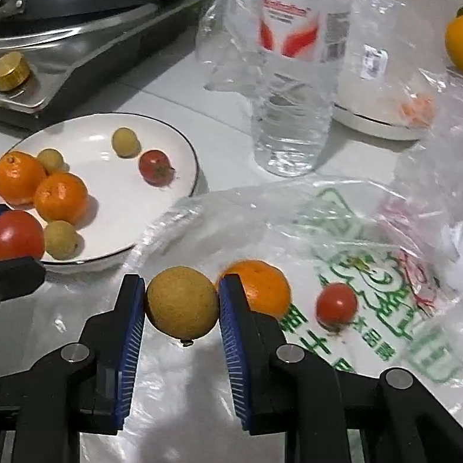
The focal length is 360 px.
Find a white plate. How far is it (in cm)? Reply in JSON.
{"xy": [124, 203], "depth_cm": 28.4}
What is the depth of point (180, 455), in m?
0.151
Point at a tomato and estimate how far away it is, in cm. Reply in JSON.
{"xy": [16, 235], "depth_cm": 13.9}
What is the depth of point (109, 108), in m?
0.414
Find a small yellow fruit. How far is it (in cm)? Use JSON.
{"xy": [180, 294], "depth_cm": 11.1}
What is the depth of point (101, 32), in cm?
38.2
